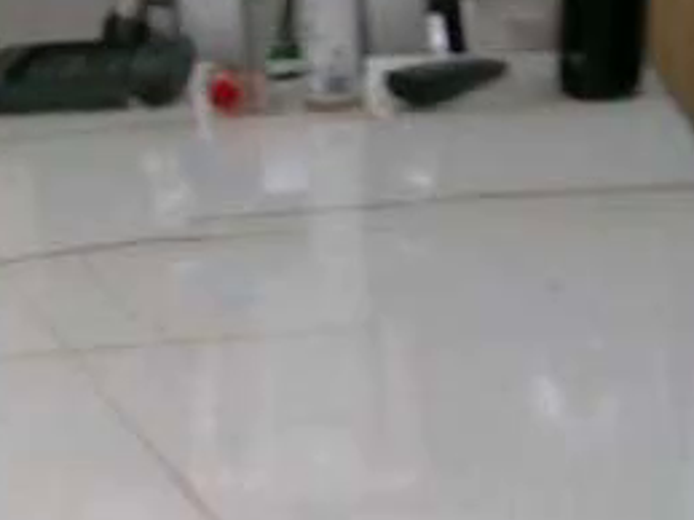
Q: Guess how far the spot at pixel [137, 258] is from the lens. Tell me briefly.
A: The camera is separated from the spot at pixel [137, 258] by 49.8 centimetres.
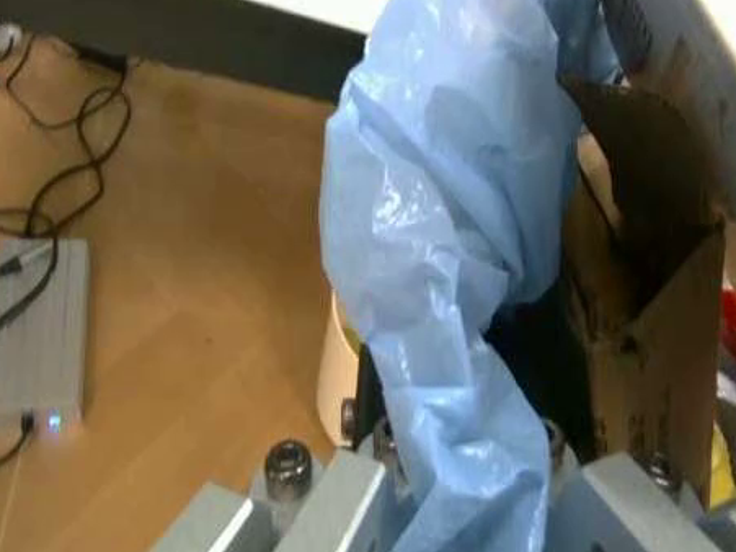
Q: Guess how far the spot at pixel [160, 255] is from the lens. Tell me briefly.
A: The camera is separated from the spot at pixel [160, 255] by 104.7 centimetres.
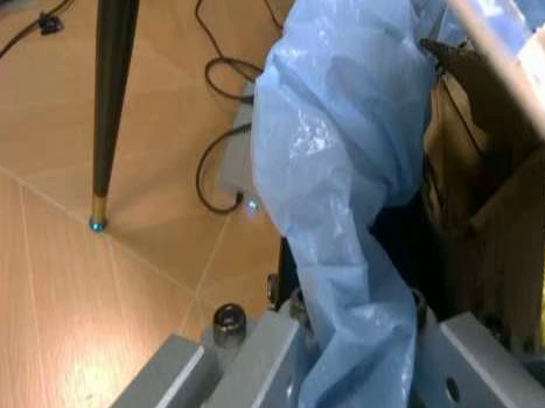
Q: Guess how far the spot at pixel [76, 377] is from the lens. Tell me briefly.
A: The camera is separated from the spot at pixel [76, 377] by 69.8 centimetres.
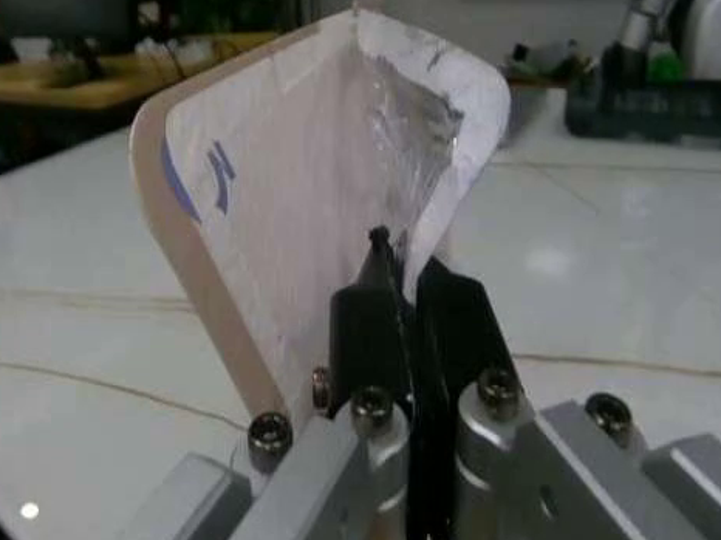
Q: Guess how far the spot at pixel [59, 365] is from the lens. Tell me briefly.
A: The camera is separated from the spot at pixel [59, 365] by 34.2 centimetres.
